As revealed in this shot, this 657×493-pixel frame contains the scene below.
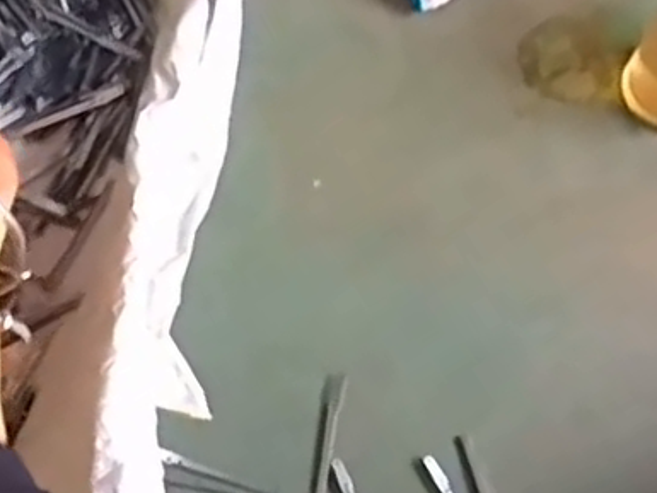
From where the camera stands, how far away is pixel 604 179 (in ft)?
1.854

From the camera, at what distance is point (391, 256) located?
0.535m

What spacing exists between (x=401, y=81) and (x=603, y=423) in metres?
0.208

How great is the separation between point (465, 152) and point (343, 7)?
0.110 m

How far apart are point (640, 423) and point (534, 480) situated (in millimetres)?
57

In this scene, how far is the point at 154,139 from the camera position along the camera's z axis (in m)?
0.494

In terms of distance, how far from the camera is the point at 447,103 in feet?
1.898

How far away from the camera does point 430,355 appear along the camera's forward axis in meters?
0.518

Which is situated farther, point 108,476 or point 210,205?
point 210,205

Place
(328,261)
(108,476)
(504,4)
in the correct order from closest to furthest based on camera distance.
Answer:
(108,476)
(328,261)
(504,4)

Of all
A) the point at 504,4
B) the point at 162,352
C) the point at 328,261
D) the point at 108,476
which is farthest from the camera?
the point at 504,4

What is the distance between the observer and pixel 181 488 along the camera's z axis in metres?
0.476

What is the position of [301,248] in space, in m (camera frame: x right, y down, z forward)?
(-0.014, 0.001, 0.531)

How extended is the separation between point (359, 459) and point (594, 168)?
0.201 m

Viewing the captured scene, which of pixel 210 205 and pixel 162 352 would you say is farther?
pixel 210 205

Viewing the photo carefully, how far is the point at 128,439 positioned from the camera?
1.405ft

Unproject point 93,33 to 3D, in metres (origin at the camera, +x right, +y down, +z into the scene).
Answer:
(-0.124, -0.113, 0.539)

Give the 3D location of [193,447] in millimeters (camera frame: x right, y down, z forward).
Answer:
(-64, 96, 484)

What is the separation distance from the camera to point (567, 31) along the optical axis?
60.6 centimetres

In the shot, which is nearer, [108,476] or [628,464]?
[108,476]

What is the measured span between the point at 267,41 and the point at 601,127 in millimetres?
184

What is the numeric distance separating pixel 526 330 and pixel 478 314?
0.077 ft

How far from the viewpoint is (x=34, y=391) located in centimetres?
48.5
